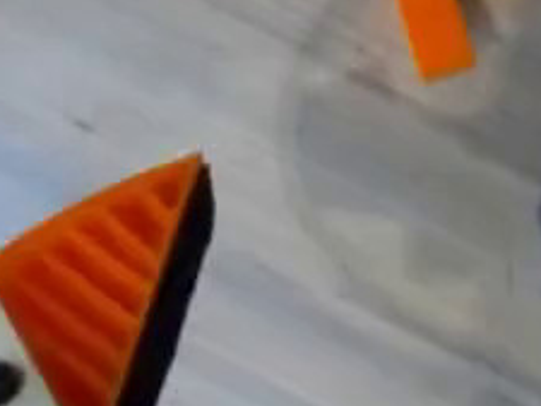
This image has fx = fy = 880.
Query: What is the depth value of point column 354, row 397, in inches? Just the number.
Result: 16.5
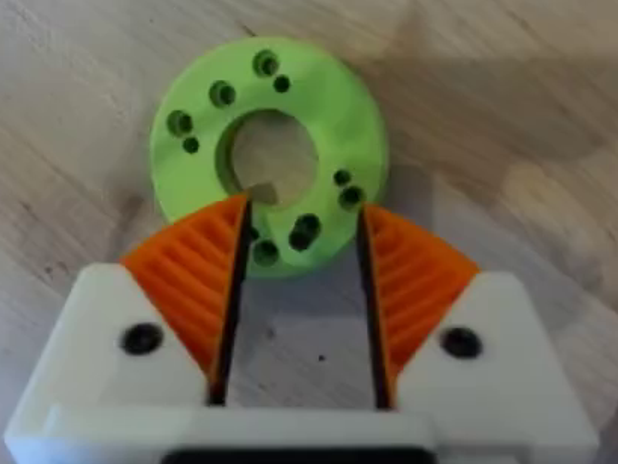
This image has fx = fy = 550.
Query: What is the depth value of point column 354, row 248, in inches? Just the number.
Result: 9.0
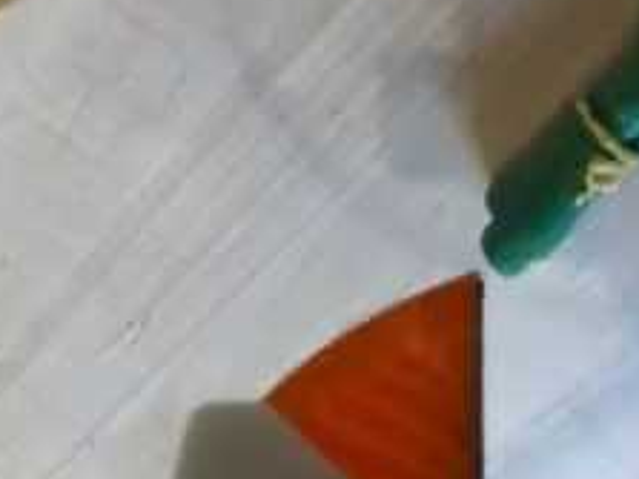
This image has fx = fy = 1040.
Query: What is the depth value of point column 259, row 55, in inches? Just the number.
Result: 12.3
